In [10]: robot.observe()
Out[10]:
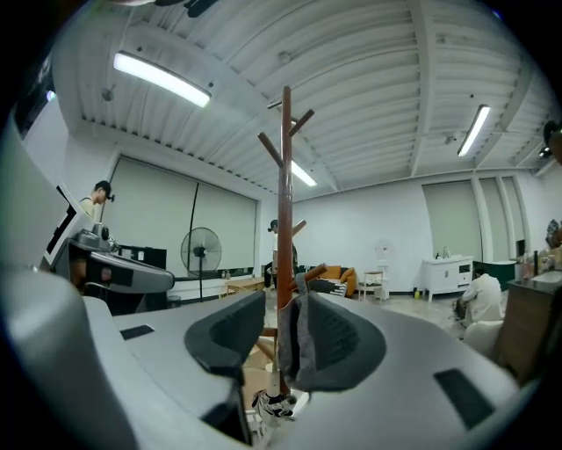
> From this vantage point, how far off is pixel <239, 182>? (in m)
approx. 3.91m
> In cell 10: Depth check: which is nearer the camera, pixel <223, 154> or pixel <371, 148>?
pixel <371, 148>
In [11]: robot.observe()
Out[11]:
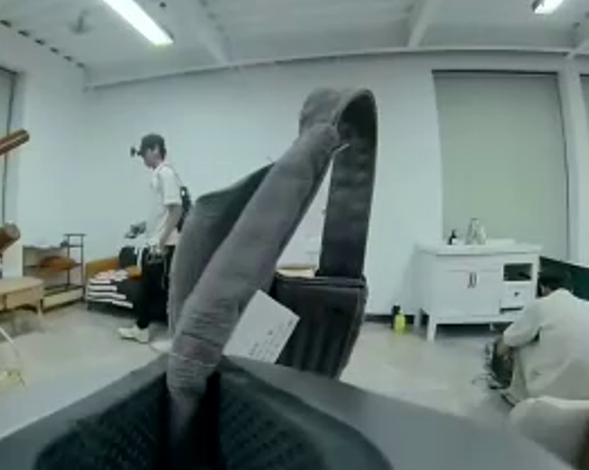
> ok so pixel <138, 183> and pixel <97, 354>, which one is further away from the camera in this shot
pixel <138, 183>
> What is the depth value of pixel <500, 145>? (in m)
approx. 4.04m
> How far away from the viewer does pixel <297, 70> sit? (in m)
approx. 4.09m
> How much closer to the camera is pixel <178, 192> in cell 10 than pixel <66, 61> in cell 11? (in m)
0.85m
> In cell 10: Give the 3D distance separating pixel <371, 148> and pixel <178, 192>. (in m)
approx. 4.69m
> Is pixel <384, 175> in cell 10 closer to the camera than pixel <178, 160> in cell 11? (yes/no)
yes
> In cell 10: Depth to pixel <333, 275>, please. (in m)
approx. 3.82m
